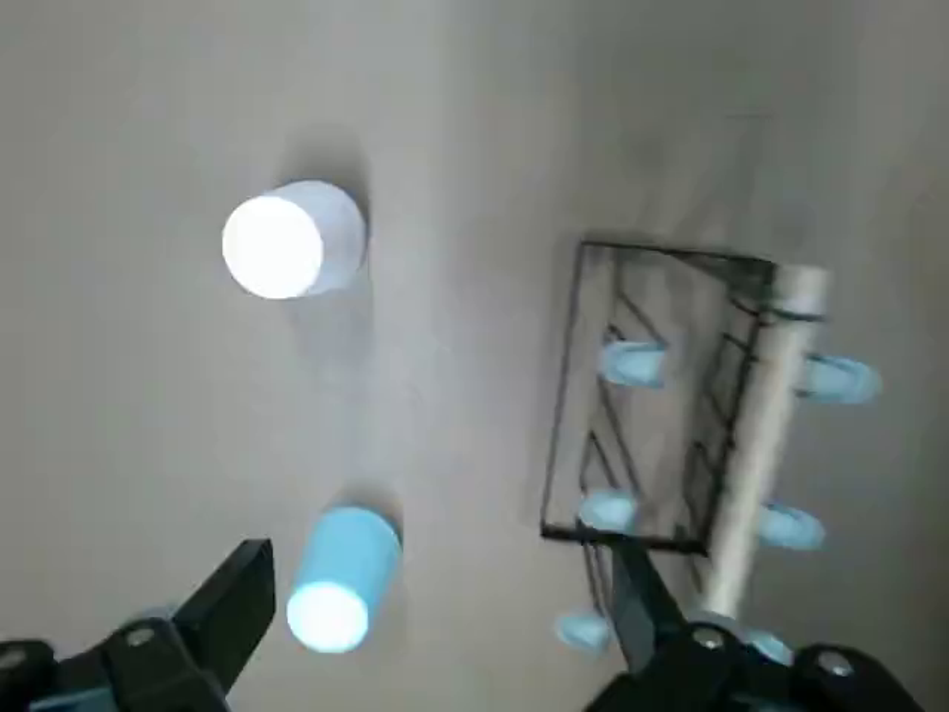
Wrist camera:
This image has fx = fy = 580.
Give me the direct distance from the holder @ x=699, y=402 to the white cup @ x=291, y=241.
Roughly 30.7 cm

Looking at the blue cup @ x=346, y=579, how wide is it?
Roughly 6.5 cm

Give the true size of the blue cup @ x=346, y=579 along its longest axis.
Roughly 10.7 cm

